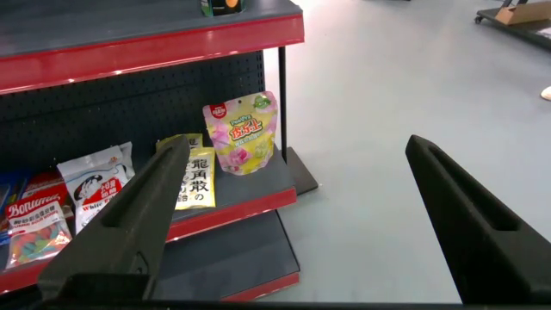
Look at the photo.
What distance is the point at (183, 20) from the camera at?
Answer: 15.6 inches
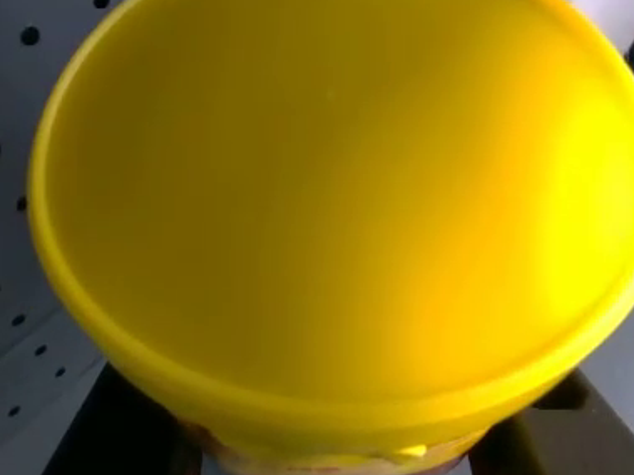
What distance is the point at (64, 408) from the camera at?
Answer: 10.0 inches
